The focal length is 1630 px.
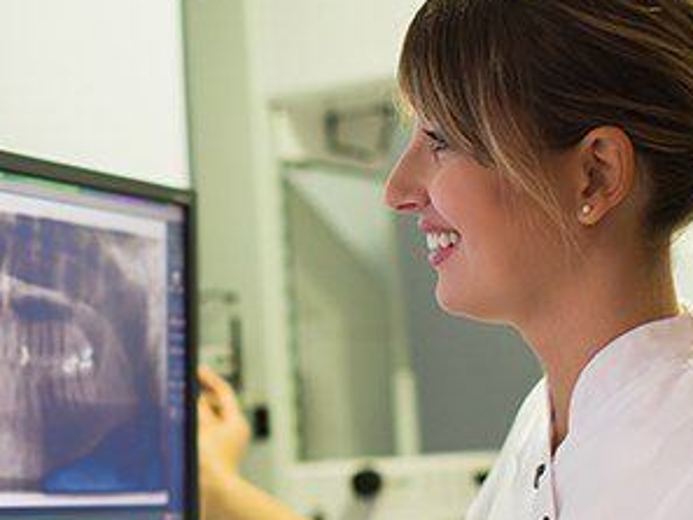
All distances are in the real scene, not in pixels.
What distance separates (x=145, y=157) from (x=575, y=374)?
2.10 feet

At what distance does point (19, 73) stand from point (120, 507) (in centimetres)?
46

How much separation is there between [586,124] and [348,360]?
1.25 metres

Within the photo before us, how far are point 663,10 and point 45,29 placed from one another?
677mm

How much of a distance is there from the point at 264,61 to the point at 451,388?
3.69 ft

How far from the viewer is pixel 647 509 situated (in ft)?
4.22

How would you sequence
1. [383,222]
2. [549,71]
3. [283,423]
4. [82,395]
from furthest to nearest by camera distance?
[383,222]
[283,423]
[82,395]
[549,71]

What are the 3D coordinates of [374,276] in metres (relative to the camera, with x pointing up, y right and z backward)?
(-0.03, 0.05, -2.67)

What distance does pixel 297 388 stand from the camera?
2365 millimetres

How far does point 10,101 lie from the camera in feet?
5.39

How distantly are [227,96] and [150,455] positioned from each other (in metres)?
0.81

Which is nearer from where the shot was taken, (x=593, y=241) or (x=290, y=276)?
(x=593, y=241)

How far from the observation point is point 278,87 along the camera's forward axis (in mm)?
2344

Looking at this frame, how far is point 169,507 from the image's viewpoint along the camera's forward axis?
169cm

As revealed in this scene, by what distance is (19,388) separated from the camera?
1.50 meters

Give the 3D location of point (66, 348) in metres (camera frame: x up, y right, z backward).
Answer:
(-0.09, -0.27, -1.56)

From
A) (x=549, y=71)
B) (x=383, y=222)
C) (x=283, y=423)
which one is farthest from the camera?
(x=383, y=222)

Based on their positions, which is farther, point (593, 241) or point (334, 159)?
point (334, 159)

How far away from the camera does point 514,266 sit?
4.56 ft

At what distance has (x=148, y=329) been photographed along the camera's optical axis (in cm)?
168

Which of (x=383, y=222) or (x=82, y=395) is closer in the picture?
(x=82, y=395)

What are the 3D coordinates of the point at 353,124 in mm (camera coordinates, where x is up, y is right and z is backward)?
(207, 10, -2510)

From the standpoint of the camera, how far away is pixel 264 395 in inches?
88.7
